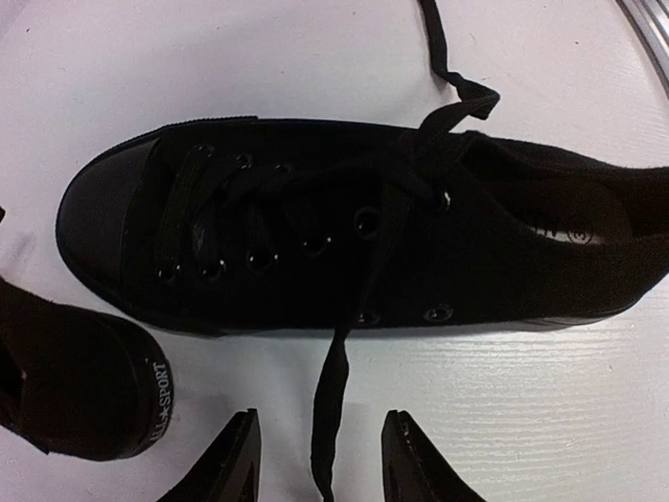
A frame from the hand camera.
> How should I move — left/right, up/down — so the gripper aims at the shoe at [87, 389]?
Left 0.075 m, up 0.008 m.
